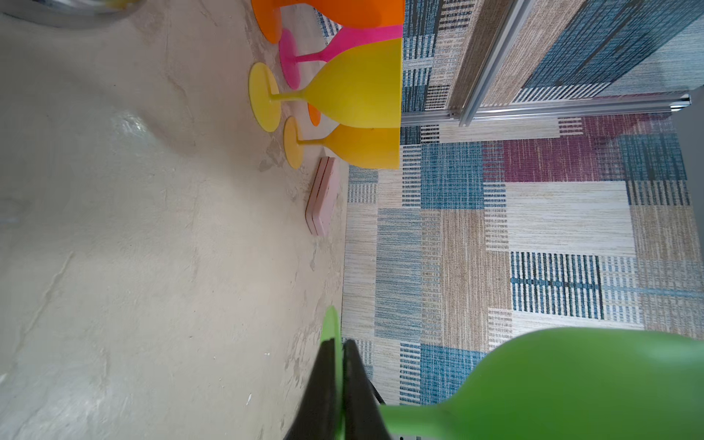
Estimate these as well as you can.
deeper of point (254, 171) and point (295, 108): point (295, 108)
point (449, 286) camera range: 773 mm
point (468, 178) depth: 803 mm
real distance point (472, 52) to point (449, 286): 605 mm
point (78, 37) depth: 131 mm
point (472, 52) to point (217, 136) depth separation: 363 mm
